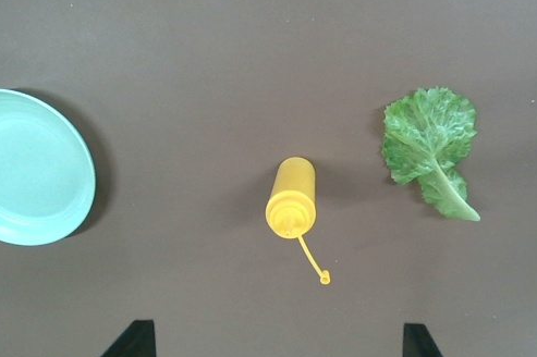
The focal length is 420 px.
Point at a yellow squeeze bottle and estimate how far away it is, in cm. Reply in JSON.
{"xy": [290, 212], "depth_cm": 38.5}
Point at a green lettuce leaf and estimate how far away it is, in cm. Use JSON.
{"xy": [430, 123], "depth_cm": 49.3}
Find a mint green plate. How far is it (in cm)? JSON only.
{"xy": [26, 161], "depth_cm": 52.3}
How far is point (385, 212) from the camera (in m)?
0.546
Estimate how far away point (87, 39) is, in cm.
47.9
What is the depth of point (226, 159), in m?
0.524
